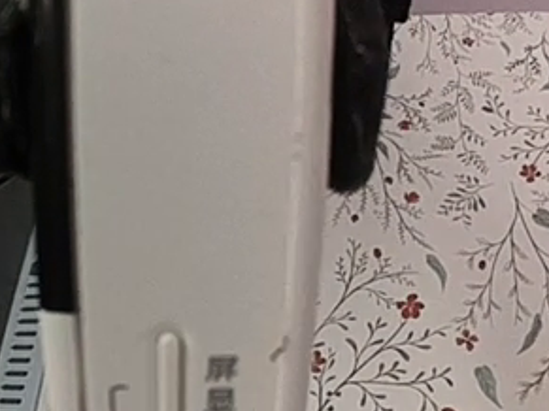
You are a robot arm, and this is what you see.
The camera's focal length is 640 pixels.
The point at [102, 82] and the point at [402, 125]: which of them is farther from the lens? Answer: the point at [402, 125]
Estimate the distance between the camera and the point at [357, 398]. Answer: about 15.6 in
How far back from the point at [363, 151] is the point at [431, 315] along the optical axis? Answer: about 14.5 in
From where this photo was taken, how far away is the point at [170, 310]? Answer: about 2.1 in
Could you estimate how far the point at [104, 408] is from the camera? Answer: about 2.1 in
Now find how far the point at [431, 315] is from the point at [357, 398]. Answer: about 3.1 in
